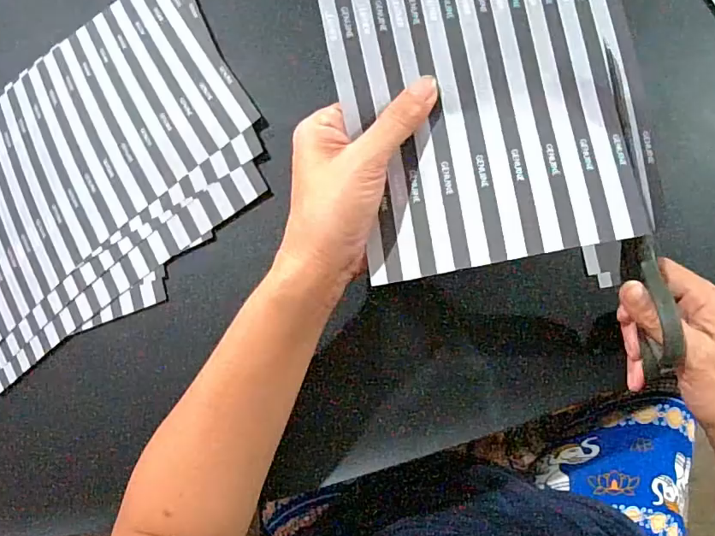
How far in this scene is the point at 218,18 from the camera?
388 mm

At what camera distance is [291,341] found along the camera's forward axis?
28.3 cm

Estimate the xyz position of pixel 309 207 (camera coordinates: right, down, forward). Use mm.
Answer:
(-25, -31, 272)

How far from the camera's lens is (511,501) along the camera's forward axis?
391 mm

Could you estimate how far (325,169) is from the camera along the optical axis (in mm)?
275

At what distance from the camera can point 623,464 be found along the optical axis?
0.418m

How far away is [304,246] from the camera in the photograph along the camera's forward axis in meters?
0.271

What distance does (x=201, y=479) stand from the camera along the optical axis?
274 mm

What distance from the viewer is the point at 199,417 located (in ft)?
0.918

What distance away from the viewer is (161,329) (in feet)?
1.171
